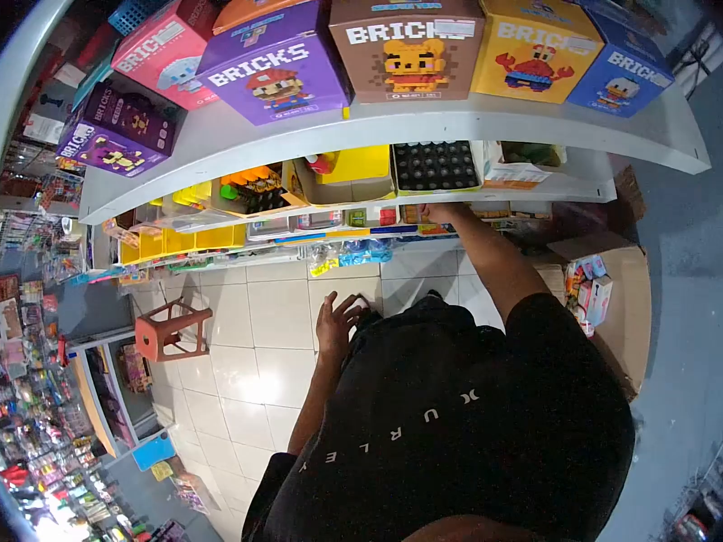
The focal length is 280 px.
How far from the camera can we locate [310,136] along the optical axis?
0.201 metres

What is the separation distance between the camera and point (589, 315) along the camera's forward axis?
0.731 metres

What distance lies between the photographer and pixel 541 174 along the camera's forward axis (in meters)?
0.309

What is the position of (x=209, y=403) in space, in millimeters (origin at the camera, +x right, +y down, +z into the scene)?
(-1142, 979, 1680)

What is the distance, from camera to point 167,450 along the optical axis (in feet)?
5.620

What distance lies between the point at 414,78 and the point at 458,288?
131.0 cm

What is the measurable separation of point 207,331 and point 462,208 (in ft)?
5.820

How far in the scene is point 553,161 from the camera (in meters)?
0.273

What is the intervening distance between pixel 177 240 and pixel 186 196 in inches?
20.31

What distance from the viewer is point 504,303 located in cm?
35.8

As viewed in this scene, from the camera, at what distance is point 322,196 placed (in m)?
0.433

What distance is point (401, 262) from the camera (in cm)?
137.5

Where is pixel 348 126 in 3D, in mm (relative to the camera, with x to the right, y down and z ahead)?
(-10, -109, 189)

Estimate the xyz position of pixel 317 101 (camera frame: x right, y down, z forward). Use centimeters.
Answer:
(-3.1, -11.9, 16.7)

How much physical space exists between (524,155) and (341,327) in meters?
0.485

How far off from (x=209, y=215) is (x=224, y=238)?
1.365 feet

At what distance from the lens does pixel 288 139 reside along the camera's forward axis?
20.3 cm

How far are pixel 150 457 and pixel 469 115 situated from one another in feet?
9.997
